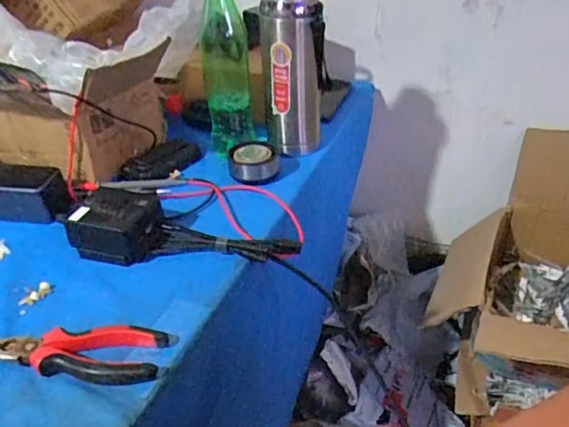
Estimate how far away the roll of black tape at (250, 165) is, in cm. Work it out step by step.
Edges: (228, 162), (279, 162)
True size ≈ 6.9 cm
Size in pixels = 279 - 228 = 51 px
Focal length ≈ 520 px
Depth = focal length · true size / size in pixels = 520 · 6.9 / 51 = 70.4 cm
